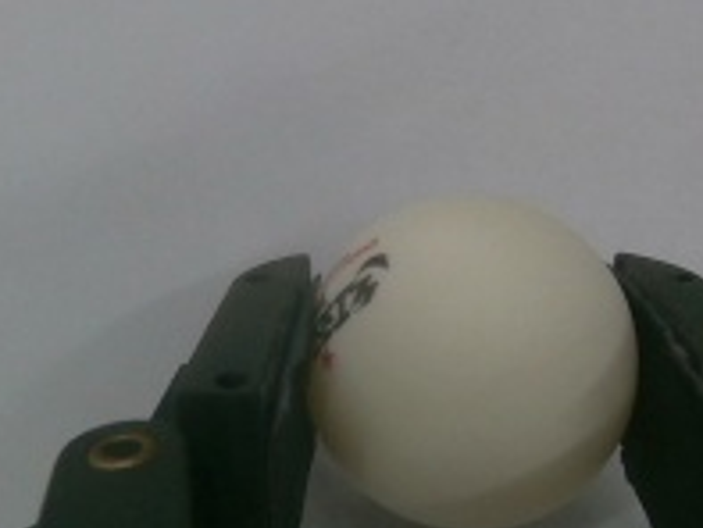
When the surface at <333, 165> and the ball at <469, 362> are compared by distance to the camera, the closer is the ball at <469, 362>.
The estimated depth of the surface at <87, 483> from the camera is six centimetres.
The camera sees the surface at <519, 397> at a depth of seven centimetres.
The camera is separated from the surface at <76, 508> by six centimetres.
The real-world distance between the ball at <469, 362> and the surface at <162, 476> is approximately three centimetres.
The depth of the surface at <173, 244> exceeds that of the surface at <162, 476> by seven centimetres.
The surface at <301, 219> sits thirteen centimetres from the camera.
